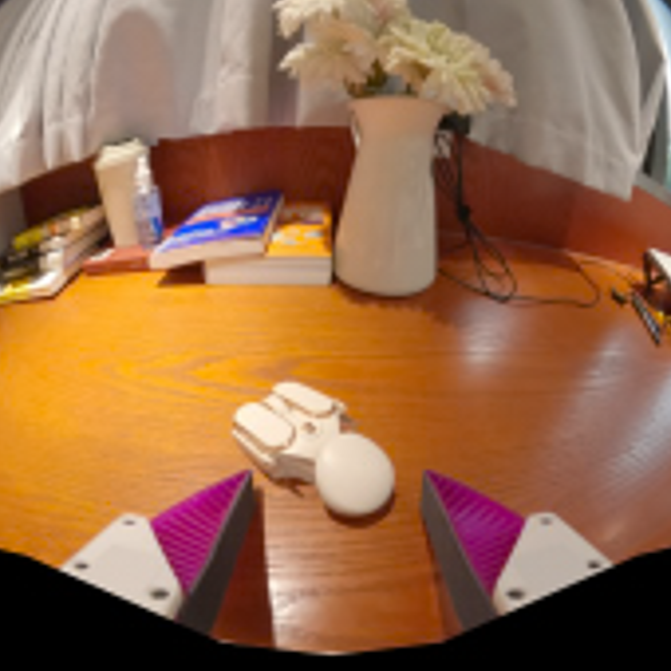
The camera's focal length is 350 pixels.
Depth-wise, point <203, 226> exceeds point <384, 617> by 286 mm.
The real-world distance between point <223, 526> and point <223, 392> is approximately 166 mm.
The nearer to the camera, of point <313, 254> and point <223, 392>, is point <223, 392>.
Seen from the camera, point <69, 455> lies at a depth of 190 mm.
The camera sees point <223, 526> at a depth of 103 mm.
